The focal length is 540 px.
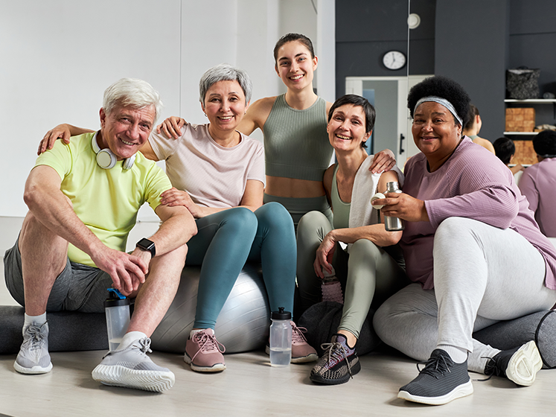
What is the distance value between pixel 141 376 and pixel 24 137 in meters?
4.64

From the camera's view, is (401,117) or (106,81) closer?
(401,117)

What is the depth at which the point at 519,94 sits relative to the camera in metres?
4.44

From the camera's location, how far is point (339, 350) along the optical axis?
171 cm

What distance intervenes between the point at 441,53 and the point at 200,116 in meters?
2.41

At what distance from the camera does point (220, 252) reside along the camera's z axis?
1.85 meters

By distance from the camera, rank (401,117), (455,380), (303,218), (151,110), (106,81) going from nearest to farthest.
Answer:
1. (455,380)
2. (151,110)
3. (303,218)
4. (401,117)
5. (106,81)

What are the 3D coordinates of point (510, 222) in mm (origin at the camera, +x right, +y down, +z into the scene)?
(766, 45, 1766)

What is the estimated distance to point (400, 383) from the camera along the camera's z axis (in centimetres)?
170

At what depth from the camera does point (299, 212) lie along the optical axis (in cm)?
250

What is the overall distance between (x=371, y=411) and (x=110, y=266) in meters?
0.84

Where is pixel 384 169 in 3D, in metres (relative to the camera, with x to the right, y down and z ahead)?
(0.42, -0.15, 2.10)

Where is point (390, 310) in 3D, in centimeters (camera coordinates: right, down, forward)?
(41, 37, 194)

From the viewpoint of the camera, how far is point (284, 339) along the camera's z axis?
1868 mm

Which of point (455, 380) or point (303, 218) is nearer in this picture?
point (455, 380)

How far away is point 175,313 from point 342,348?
0.62m

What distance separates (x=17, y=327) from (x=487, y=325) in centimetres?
166

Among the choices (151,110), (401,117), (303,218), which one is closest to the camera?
(151,110)

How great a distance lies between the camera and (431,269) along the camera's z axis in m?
1.93

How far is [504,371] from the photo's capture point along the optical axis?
67.8 inches

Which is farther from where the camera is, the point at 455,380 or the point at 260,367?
the point at 260,367

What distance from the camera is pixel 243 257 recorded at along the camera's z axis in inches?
73.4

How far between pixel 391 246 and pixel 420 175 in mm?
302
